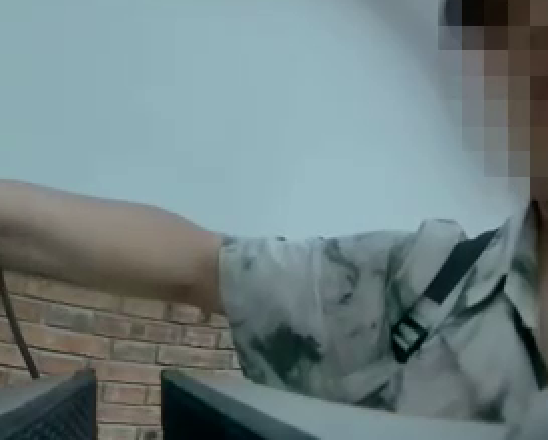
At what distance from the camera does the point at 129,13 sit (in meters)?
0.588

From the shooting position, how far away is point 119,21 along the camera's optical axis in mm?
568

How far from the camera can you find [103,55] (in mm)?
535

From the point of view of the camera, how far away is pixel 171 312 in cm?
75.7

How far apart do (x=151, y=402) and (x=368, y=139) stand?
1115 millimetres

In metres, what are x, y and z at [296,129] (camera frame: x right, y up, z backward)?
(0.072, 0.257, -0.910)

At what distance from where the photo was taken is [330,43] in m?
1.116

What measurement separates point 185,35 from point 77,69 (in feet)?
1.013

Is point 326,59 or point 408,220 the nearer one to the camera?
point 326,59

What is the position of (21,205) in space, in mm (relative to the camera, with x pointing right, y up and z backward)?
(-162, 10, -152)

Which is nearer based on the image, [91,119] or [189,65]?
[91,119]

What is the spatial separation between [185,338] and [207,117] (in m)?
0.581

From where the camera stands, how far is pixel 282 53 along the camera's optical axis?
920 mm

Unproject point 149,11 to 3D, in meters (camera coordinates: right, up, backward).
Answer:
(-0.259, 0.528, -0.626)

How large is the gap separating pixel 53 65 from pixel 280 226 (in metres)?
0.665

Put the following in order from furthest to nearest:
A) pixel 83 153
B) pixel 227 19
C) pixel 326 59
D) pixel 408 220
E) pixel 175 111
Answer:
pixel 408 220 > pixel 326 59 > pixel 227 19 > pixel 175 111 > pixel 83 153

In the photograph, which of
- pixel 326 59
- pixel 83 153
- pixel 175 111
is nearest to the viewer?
pixel 83 153

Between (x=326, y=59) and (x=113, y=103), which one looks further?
(x=326, y=59)

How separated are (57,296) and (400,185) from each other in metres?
1.286

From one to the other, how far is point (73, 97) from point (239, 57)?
1.578ft

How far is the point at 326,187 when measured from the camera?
975 millimetres

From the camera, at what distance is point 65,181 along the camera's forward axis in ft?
1.532

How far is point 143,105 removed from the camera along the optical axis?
59.2 cm
